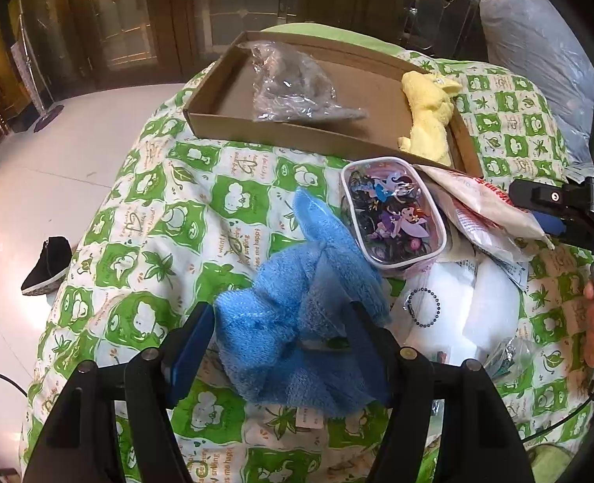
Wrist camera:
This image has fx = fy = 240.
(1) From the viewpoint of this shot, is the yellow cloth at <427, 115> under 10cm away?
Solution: No
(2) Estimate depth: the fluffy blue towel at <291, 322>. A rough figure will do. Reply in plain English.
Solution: Relative to the camera, the fluffy blue towel at <291, 322> sits at a depth of 12cm.
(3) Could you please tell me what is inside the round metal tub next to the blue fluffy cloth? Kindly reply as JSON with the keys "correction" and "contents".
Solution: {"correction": "The tub is a clear plastic container with a rounded rectangular shape, not a round metal one.", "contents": "small dark and purple items"}
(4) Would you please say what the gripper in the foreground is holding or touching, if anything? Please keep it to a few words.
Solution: Apparently a fluffy blue cloth
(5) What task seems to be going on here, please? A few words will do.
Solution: Handling a fluffy cloth item
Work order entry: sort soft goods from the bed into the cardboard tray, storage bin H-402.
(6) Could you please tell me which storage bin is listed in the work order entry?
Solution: The storage bin listed is H-402.
